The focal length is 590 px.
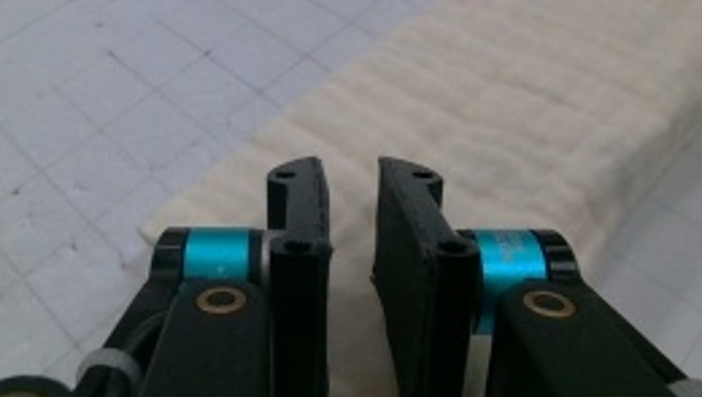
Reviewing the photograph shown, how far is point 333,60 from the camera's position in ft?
0.575

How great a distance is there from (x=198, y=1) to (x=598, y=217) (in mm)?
139

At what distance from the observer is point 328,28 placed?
0.183 meters

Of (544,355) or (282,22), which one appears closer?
(544,355)

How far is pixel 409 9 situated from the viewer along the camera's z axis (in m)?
0.189

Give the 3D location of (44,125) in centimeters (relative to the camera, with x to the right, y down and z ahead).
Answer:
(-8.8, -2.1, 15.9)

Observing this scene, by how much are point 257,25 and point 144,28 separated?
37 mm

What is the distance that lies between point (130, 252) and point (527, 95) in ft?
0.338

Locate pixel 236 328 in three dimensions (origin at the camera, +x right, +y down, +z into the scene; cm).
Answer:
(-1.3, 1.4, 6.4)

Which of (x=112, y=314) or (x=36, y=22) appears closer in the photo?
(x=112, y=314)

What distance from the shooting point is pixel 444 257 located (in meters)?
0.077

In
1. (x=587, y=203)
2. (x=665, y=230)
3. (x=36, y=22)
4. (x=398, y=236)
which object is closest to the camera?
(x=398, y=236)

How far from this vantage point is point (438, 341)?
0.264 feet

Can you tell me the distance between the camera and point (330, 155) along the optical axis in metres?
0.144

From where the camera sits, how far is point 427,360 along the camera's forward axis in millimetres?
81

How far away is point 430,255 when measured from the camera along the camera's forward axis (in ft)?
0.256

